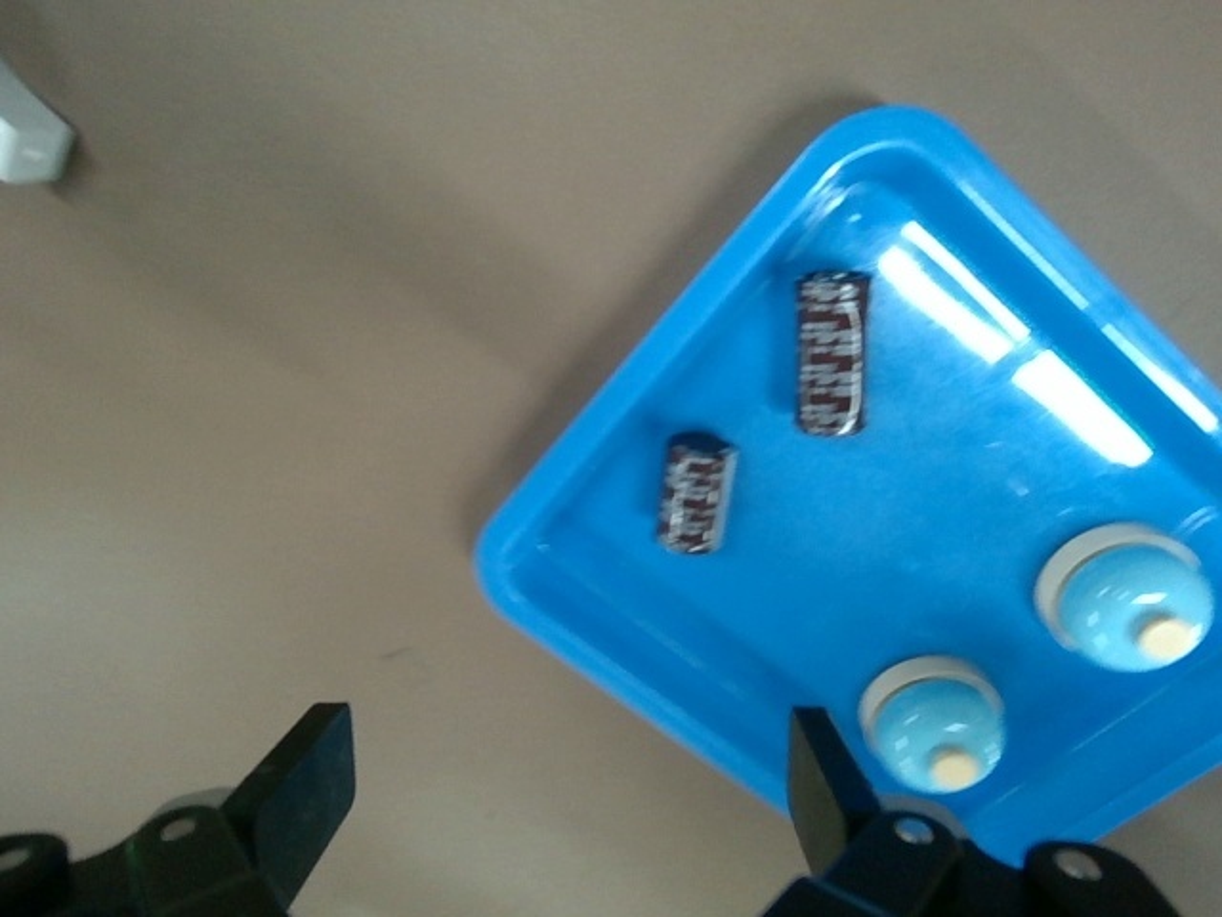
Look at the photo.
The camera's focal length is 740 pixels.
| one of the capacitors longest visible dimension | 0.050 meters |
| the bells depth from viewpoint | 0.339 meters |
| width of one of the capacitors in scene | 0.029 meters |
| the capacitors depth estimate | 0.306 meters |
